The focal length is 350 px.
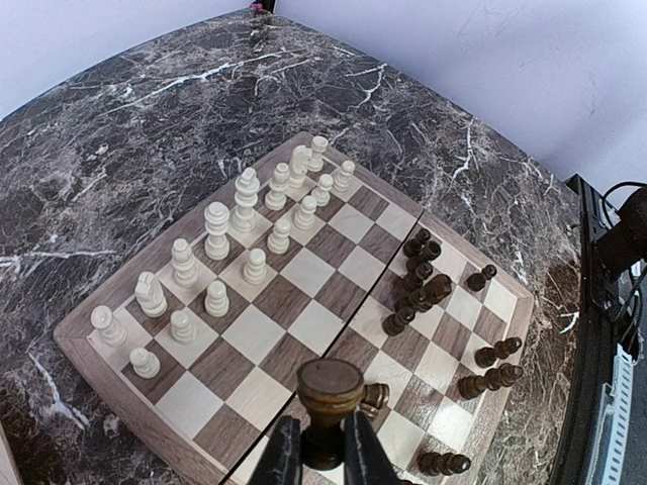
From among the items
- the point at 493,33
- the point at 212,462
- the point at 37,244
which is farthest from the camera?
the point at 493,33

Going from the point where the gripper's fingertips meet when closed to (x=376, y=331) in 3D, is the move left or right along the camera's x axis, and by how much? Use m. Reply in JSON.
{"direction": "right", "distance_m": 0.040}

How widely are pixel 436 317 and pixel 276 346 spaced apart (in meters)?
0.12

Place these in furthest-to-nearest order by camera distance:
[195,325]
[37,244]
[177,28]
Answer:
[177,28] → [37,244] → [195,325]

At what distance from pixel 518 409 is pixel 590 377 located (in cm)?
13.2

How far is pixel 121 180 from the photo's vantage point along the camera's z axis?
0.928 ft

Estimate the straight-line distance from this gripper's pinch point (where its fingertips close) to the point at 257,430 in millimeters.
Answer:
110

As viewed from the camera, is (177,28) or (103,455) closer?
(103,455)

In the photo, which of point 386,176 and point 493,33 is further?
point 493,33

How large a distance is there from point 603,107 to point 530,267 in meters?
0.37

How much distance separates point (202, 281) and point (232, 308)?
0.092ft

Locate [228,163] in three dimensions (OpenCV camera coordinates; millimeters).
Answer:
(-83, -78, 323)

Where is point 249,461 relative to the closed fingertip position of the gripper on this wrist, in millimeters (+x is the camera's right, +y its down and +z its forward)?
(-40, 70, 77)

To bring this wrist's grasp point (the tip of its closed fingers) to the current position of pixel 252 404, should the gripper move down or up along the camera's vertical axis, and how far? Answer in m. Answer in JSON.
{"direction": "down", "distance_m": 0.041}

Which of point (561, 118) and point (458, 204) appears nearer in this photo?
point (458, 204)

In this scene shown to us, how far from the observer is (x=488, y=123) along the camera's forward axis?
0.57 metres

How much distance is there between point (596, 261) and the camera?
14.70 inches

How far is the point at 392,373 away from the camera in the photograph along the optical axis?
22.0 cm

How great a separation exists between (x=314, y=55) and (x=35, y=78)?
419mm

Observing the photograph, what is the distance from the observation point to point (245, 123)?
1.182 feet

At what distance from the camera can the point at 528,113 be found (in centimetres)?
51.3

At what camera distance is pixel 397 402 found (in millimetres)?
209

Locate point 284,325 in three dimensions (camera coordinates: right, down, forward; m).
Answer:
(-0.020, 0.053, 0.222)

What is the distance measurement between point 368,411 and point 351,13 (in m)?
0.65

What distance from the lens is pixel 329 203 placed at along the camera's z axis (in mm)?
289

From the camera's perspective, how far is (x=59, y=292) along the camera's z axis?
215 millimetres

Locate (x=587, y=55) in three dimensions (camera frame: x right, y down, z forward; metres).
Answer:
(0.448, -0.310, 0.386)
